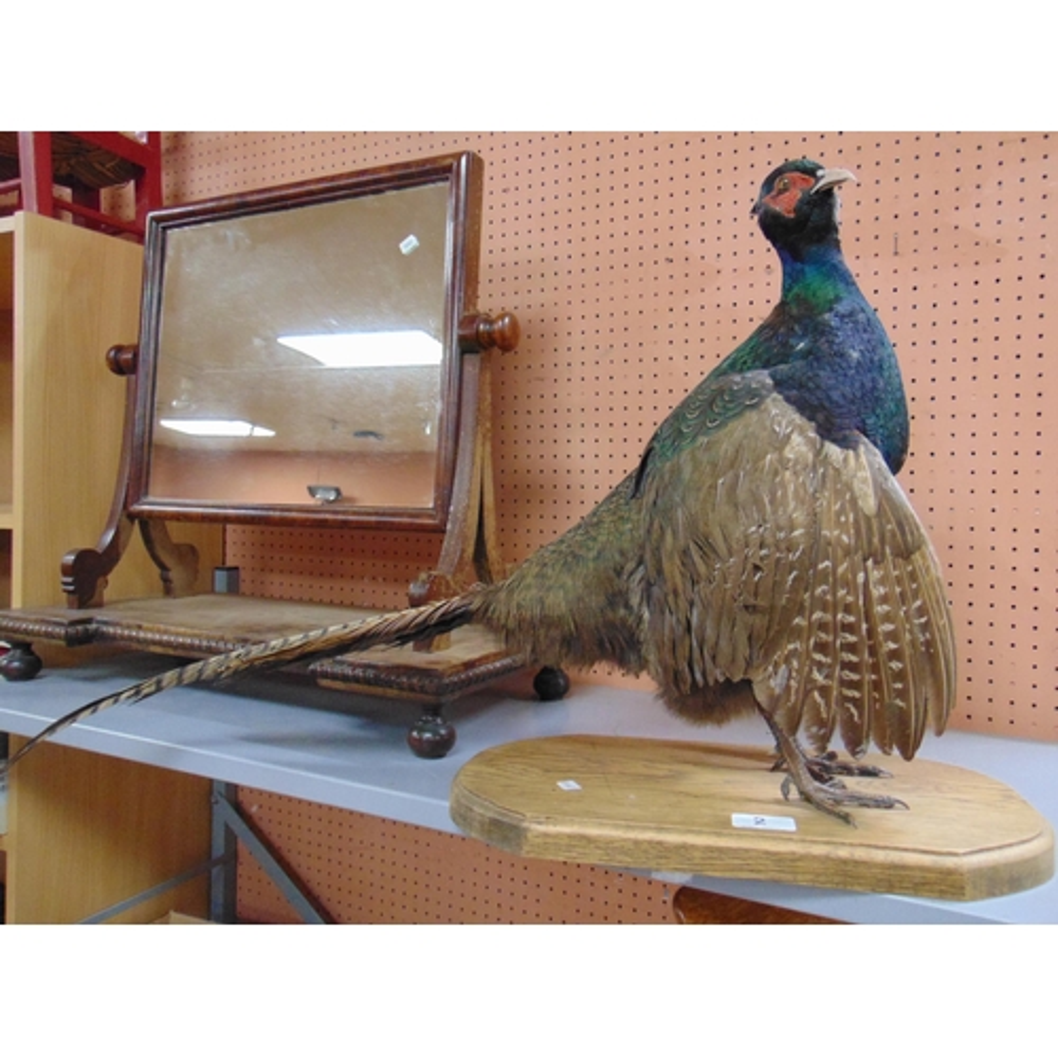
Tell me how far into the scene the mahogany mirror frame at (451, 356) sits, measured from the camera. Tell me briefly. The mahogany mirror frame at (451, 356) sits 112.5 cm from the camera.
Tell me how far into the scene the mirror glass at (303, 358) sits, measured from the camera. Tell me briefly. The mirror glass at (303, 358) sits 124.4 cm from the camera.
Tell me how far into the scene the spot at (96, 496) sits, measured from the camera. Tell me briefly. The spot at (96, 496) sits 136.8 cm from the camera.
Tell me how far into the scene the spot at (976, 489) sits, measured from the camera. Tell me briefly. The spot at (976, 489) sits 109.0 cm from the camera.
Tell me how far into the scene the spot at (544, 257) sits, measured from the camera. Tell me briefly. The spot at (544, 257) sits 129.0 cm from the camera.
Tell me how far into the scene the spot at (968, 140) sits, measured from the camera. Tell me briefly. The spot at (968, 140) sits 107.8 cm from the camera.
